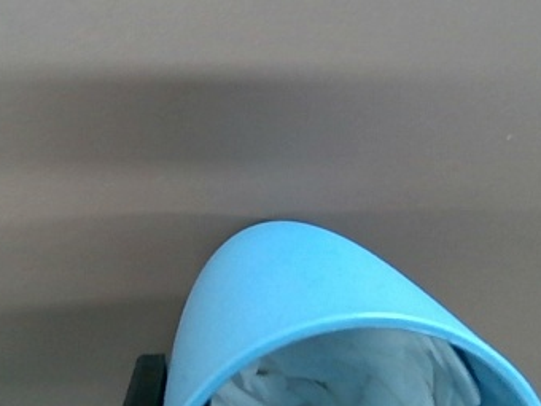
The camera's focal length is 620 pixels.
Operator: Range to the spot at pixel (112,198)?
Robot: 0.205 meters
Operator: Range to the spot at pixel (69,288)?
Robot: 0.212 meters
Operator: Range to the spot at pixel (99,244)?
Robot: 0.209 meters
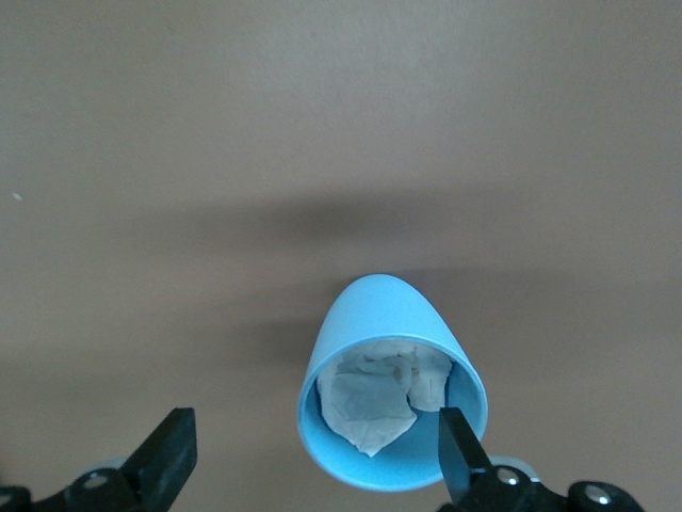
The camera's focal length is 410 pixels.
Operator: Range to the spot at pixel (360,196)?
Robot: 0.246 meters
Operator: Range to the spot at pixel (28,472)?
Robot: 0.317 meters
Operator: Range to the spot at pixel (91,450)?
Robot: 0.310 meters
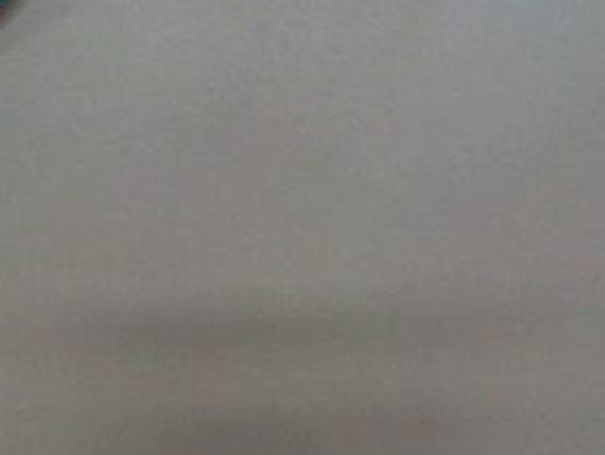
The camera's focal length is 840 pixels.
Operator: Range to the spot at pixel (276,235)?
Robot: 0.568 meters
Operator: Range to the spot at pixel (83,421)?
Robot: 0.585 meters
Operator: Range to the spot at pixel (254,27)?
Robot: 0.551 meters
